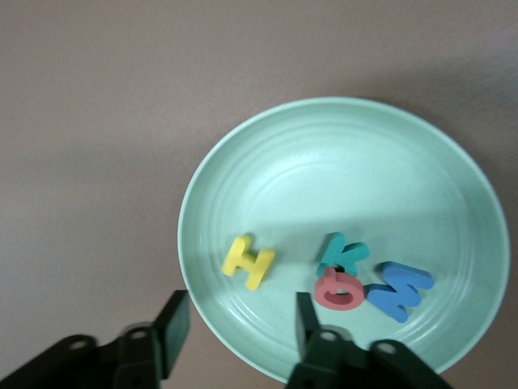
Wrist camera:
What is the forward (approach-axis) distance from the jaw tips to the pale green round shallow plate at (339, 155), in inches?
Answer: 1.6 in
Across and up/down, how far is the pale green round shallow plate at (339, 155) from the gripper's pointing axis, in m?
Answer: right: 0.059 m, up: 0.086 m
